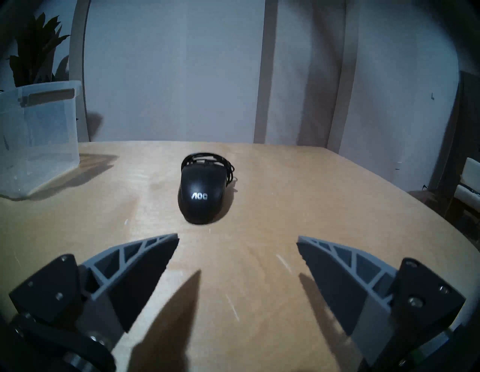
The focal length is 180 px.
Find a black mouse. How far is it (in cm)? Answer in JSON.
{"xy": [207, 173], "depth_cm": 21.9}
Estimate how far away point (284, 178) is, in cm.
33.2
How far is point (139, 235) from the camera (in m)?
0.174
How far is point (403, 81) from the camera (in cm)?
136.7
